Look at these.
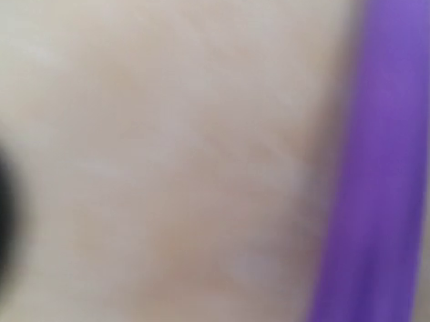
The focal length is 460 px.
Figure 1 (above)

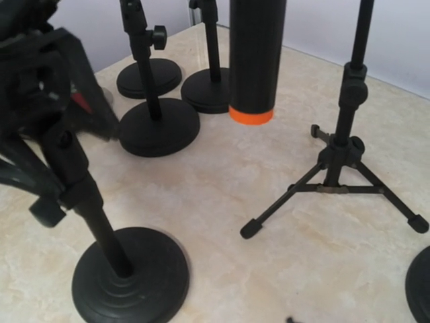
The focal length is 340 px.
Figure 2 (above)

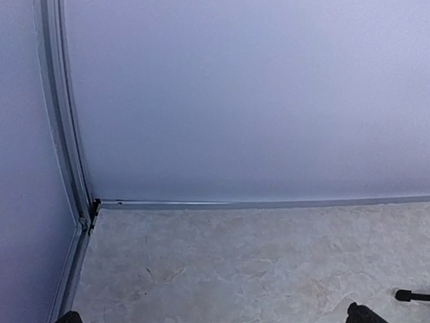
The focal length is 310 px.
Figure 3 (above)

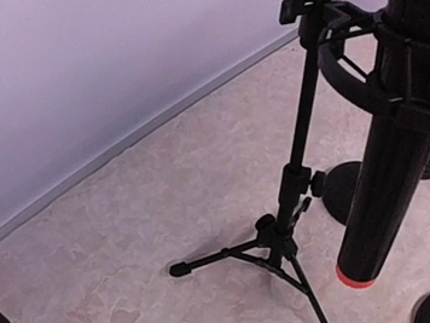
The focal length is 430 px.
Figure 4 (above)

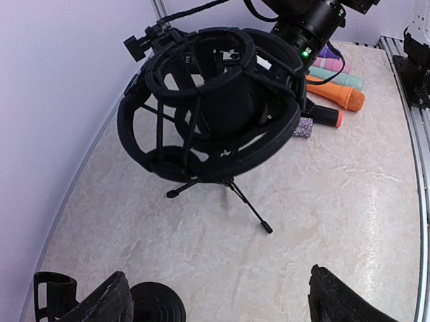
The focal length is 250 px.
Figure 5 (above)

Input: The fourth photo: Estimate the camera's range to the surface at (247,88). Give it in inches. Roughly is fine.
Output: roughly 28 inches
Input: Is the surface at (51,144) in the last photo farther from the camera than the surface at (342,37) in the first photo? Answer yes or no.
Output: yes
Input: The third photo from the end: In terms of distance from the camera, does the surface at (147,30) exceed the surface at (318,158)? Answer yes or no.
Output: no
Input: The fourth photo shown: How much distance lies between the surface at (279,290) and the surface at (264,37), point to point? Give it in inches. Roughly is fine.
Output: roughly 21 inches
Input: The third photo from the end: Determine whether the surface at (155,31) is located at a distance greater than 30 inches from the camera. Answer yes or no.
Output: no
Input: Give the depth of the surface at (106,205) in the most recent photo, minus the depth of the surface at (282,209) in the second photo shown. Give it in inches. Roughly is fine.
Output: 4 inches
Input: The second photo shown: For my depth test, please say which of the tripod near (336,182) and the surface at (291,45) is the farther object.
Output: the surface at (291,45)
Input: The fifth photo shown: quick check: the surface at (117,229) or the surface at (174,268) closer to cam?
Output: the surface at (174,268)
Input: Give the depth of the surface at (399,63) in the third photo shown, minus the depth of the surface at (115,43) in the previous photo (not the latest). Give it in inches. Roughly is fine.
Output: -5 inches
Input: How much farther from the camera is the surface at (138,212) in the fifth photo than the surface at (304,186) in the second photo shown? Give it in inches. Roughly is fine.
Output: 4 inches
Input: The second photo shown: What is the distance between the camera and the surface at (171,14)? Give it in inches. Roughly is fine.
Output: roughly 29 inches
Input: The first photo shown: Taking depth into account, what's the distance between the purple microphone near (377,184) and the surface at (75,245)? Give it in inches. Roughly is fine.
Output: roughly 5 inches
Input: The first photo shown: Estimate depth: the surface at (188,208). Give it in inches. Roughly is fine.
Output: roughly 8 inches
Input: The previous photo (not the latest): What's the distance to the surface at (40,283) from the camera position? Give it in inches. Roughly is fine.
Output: roughly 17 inches
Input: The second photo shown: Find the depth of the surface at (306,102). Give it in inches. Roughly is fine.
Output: roughly 20 inches
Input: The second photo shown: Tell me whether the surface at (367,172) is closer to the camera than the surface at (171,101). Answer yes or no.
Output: yes
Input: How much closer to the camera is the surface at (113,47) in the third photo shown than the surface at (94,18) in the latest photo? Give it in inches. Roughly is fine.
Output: 6 inches
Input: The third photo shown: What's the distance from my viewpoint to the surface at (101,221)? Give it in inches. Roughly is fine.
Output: roughly 17 inches
